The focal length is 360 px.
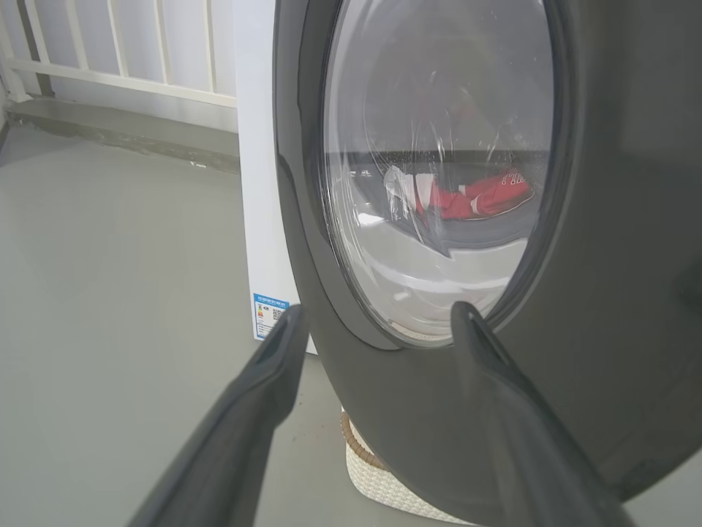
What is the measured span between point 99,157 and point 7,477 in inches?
45.13

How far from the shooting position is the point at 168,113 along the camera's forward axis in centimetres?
125.9

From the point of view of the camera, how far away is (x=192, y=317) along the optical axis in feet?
2.38

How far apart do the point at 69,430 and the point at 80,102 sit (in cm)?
128.8

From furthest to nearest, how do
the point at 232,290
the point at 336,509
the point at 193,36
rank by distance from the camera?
the point at 193,36
the point at 232,290
the point at 336,509

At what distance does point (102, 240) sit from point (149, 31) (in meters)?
0.66

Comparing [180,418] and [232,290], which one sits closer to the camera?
[180,418]

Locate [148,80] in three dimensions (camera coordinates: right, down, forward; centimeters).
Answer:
(-65.1, -59.2, 116.5)

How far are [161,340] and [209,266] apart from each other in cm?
22.7

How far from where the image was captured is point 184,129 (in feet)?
4.14

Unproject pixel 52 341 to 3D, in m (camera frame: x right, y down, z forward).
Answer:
(-0.520, 0.136, 0.646)

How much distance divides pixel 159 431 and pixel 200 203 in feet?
2.30

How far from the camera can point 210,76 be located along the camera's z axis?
1106mm

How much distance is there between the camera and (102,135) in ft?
4.11

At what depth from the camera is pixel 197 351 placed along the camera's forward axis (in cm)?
65.9

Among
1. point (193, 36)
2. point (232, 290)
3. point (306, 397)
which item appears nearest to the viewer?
point (306, 397)

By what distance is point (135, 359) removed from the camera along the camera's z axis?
63.2 centimetres

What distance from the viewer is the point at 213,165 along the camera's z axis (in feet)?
4.02

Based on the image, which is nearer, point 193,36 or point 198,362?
point 198,362

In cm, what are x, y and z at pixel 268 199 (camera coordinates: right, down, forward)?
(-11.2, -8.8, 49.9)

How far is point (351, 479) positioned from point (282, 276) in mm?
306

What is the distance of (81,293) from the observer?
2.463 feet

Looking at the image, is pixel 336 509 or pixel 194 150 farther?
pixel 194 150
